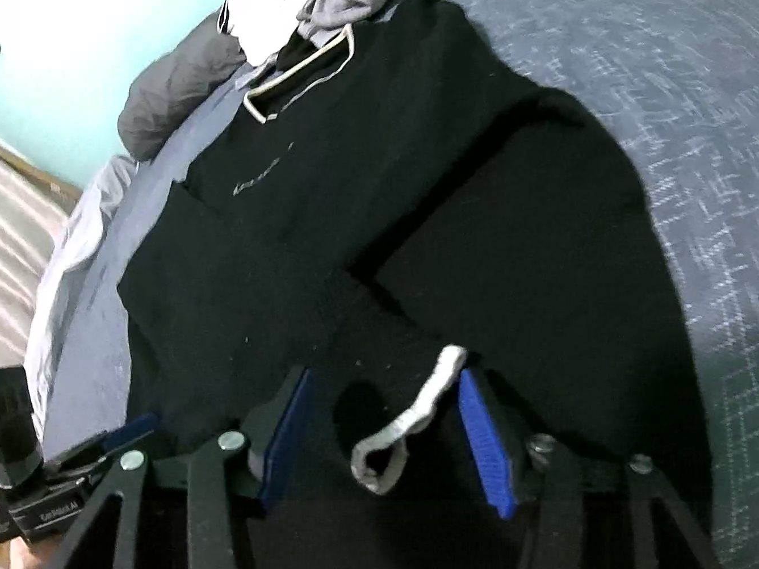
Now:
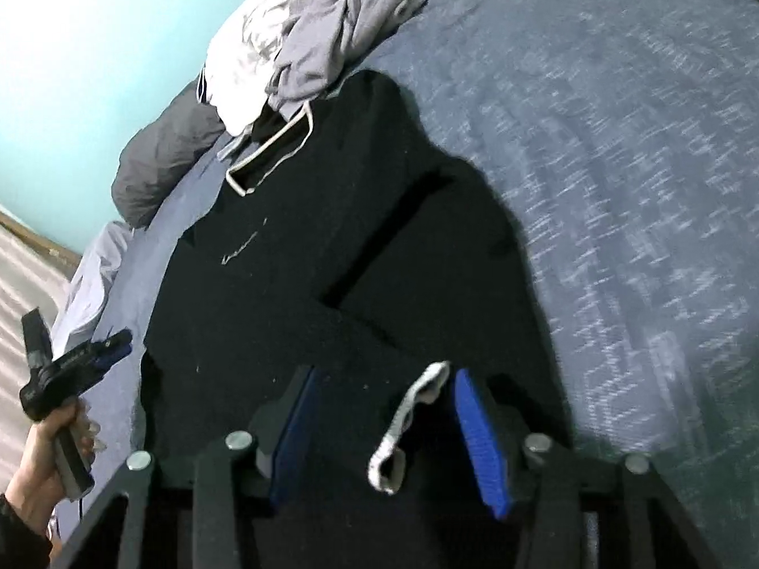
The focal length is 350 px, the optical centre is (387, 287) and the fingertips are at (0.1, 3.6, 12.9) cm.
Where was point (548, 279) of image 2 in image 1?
[679, 253]
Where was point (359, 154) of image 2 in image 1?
[418, 81]
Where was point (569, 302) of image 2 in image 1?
[704, 285]
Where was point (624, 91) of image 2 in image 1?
[733, 66]
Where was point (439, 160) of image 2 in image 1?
[532, 89]
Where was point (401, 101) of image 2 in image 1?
[471, 29]
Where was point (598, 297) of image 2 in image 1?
[737, 287]
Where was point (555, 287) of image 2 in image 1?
[688, 264]
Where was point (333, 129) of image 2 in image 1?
[382, 55]
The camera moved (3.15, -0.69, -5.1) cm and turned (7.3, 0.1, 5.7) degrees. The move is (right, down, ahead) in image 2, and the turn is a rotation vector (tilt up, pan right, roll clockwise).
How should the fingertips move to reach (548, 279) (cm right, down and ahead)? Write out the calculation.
Same point in image 1: (679, 253)
Lens distortion: too large to triangulate
Estimated depth ≈ 14.4 cm
Right of the camera ≈ 7.1 cm
Down from the camera ≈ -0.4 cm
Offset = (right, down, depth) - fingertips = (7.1, -0.4, 14.4) - (0.1, 3.6, 12.9) = (7.0, -4.0, 1.5) cm
If I closed now, would that point be between the fingertips? no
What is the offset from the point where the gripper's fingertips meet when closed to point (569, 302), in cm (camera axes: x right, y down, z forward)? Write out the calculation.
Same point in image 1: (704, 285)
Lens distortion: too large to triangulate
Estimated depth ≈ 13.2 cm
Right of the camera ≈ 7.6 cm
Down from the camera ≈ 0.6 cm
Offset = (right, down, depth) - fingertips = (7.6, 0.6, 13.2) - (0.1, 3.6, 12.9) = (7.5, -3.0, 0.3) cm
If I closed now, would that point be between the fingertips? no
